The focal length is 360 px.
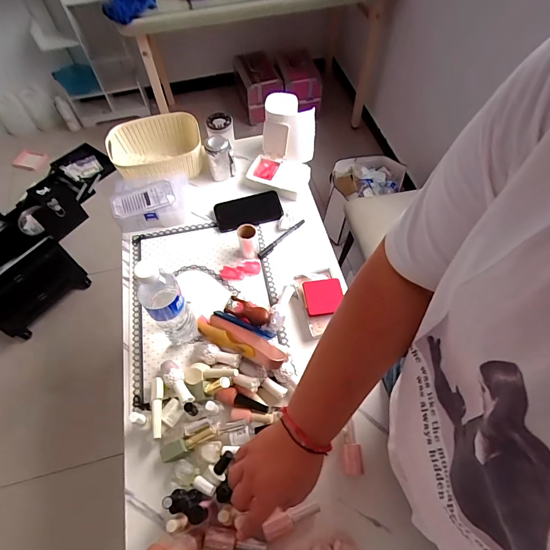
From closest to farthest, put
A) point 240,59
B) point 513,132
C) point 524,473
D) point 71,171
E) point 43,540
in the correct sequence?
point 524,473 → point 513,132 → point 43,540 → point 71,171 → point 240,59

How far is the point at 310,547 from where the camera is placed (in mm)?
500

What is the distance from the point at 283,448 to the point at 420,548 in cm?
28.0

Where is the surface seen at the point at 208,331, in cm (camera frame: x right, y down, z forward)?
(-12.2, 10.2, 65.4)

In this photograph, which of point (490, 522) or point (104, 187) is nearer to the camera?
point (490, 522)

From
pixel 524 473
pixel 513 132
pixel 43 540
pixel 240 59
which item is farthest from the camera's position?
pixel 240 59

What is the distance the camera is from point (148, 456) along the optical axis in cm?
57.1

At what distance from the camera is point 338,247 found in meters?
1.609

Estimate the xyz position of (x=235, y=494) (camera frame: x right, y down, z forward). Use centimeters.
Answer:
(-5.0, 27.7, 45.2)

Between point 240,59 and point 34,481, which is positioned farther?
point 240,59

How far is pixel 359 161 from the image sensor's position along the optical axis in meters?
1.605

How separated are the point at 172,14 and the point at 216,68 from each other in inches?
30.50

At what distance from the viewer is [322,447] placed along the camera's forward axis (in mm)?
419

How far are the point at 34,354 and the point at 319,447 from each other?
1579mm

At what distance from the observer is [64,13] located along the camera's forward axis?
170.1cm

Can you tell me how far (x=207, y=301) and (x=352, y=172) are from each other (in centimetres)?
113.3

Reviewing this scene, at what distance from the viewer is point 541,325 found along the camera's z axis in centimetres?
20.1

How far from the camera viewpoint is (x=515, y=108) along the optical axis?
238mm

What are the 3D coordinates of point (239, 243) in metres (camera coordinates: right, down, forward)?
(-0.078, -0.070, 0.783)

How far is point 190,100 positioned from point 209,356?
7.225ft

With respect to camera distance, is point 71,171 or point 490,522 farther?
point 71,171

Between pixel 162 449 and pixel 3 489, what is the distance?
102.8 cm

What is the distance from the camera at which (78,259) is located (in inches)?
57.64
